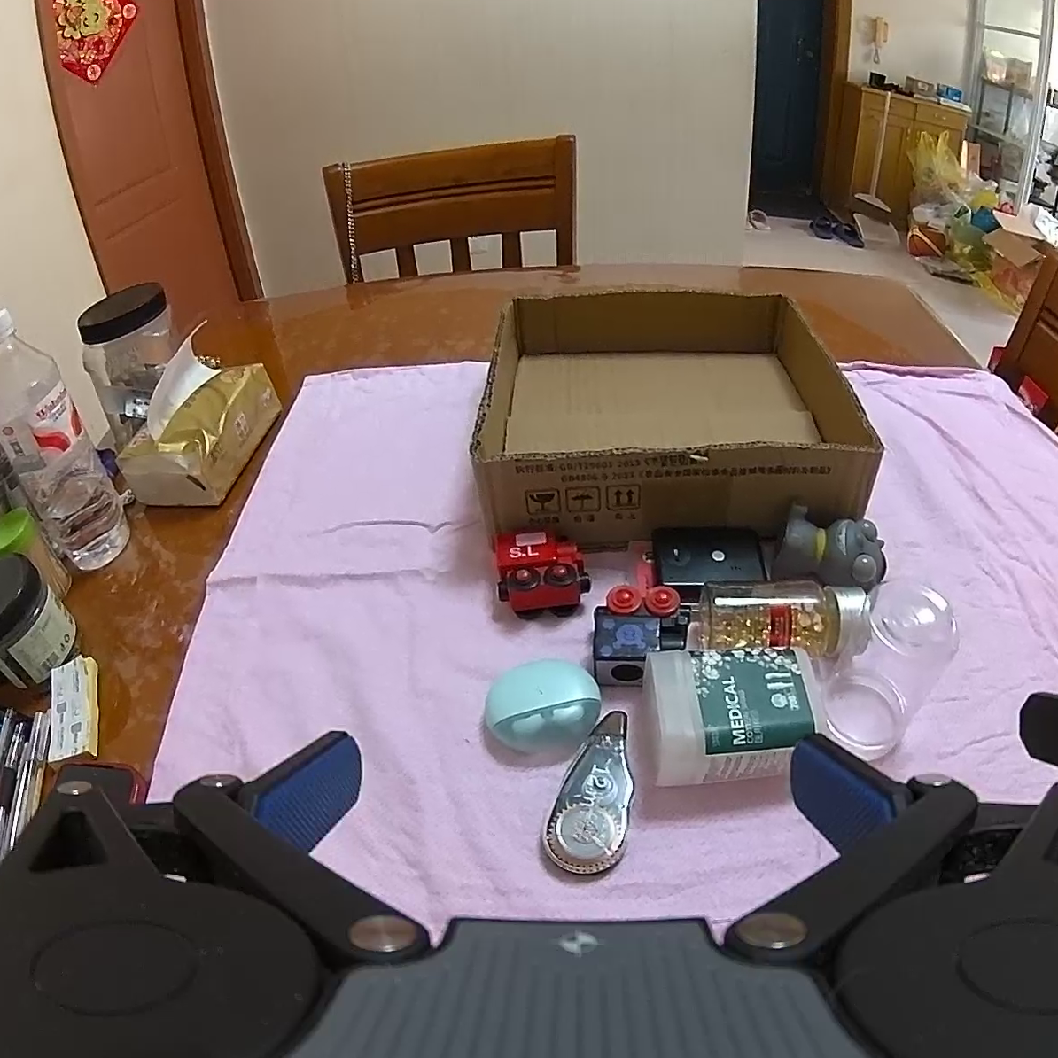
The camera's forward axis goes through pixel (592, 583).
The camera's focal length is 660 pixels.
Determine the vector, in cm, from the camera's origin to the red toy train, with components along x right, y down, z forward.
-2.2, -0.5, 37.5
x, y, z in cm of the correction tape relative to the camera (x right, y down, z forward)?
0.6, 10.6, 30.0
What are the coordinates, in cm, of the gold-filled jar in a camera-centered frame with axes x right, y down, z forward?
10.5, 1.7, 33.1
